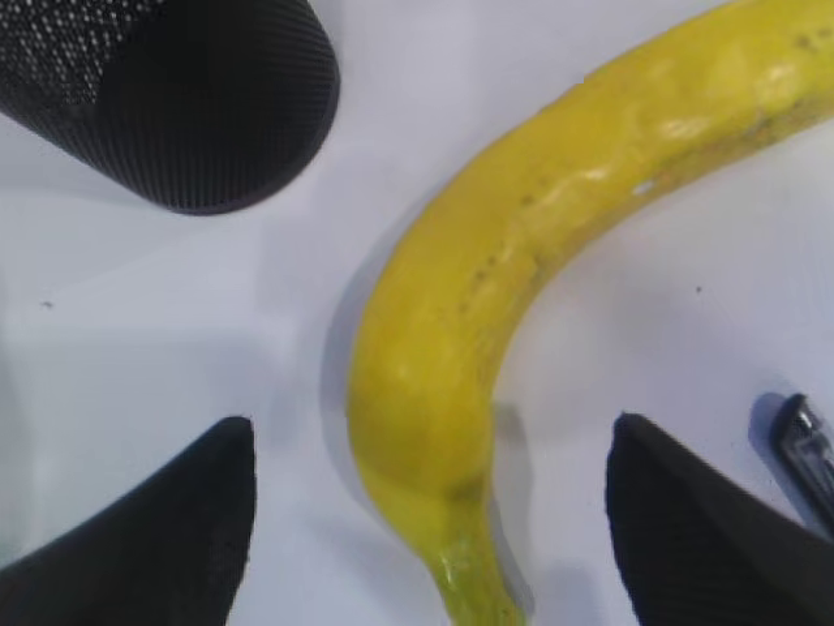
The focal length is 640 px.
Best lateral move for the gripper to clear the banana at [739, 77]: left.
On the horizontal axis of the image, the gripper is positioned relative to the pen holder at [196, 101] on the right.
